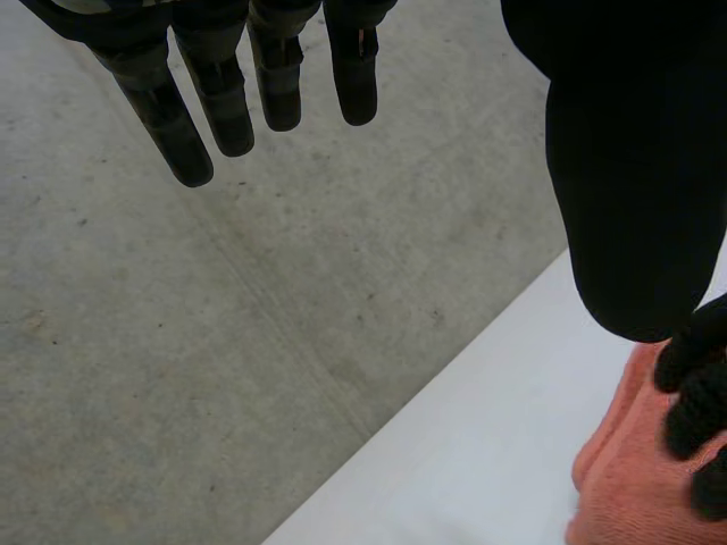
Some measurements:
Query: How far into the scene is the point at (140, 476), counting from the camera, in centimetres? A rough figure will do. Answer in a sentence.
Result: Along the camera's viewing axis, the point at (140, 476) is 56 cm out.
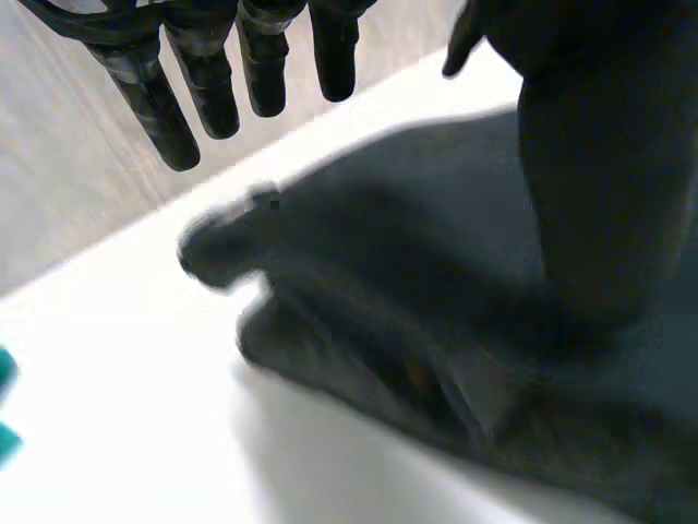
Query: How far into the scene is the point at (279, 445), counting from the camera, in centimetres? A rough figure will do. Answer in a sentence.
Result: Along the camera's viewing axis, the point at (279, 445) is 20 cm out.
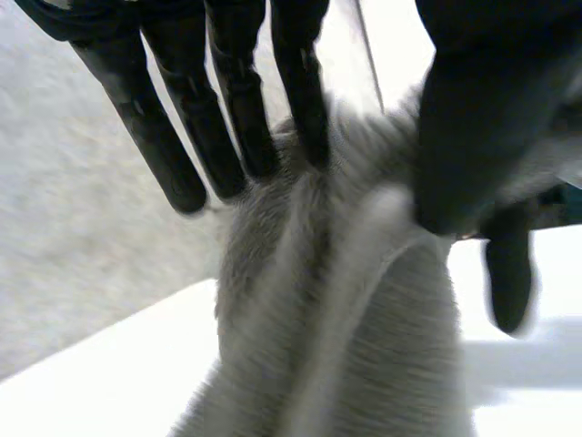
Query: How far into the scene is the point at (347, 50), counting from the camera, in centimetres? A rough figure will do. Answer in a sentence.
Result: Along the camera's viewing axis, the point at (347, 50) is 207 cm out.
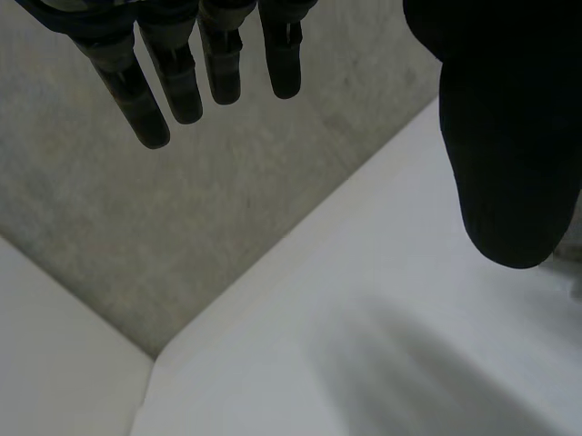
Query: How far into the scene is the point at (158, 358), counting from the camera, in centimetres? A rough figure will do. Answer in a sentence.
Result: Along the camera's viewing axis, the point at (158, 358) is 70 cm out.
